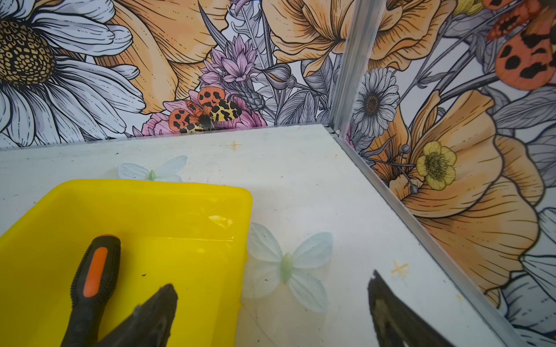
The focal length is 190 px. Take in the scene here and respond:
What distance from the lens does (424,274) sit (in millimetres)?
210

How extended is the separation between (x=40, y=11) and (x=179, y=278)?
0.40 metres

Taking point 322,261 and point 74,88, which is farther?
point 74,88

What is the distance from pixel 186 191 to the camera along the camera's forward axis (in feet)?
0.59

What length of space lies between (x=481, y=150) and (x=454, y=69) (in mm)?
101

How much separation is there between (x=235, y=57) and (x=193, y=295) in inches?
14.49

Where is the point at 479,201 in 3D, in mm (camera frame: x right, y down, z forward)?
(253, 21, 238)

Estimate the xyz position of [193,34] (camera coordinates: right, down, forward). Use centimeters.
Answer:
(-13.5, -23.6, 33.1)

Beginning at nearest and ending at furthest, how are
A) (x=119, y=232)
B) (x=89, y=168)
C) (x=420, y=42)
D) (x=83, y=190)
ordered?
(x=83, y=190) < (x=119, y=232) < (x=420, y=42) < (x=89, y=168)

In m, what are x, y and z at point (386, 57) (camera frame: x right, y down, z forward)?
(0.201, -0.208, 0.343)

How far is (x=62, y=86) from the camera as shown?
13.06 inches

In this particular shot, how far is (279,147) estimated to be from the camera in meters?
0.37

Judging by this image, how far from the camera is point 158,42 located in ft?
1.07

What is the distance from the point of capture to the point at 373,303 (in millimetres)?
88

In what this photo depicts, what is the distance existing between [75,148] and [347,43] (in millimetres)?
543

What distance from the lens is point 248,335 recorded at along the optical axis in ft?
0.55

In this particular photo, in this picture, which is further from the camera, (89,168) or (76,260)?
(89,168)

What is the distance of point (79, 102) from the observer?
0.35 metres

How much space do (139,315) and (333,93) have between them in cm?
48.9

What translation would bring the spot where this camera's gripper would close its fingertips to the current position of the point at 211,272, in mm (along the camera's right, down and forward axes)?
(-61, 35, 104)

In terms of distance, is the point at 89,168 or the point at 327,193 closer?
the point at 327,193

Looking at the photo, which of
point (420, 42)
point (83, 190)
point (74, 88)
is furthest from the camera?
point (74, 88)

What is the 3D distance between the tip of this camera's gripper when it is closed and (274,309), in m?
0.10

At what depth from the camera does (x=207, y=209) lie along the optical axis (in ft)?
0.60

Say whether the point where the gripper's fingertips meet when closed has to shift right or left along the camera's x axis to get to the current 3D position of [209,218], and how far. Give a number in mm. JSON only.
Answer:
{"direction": "left", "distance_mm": 60}

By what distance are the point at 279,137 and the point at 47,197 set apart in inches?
12.74

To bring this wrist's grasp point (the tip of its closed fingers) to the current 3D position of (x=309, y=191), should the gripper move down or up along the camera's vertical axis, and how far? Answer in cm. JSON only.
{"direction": "up", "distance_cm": 3.8}
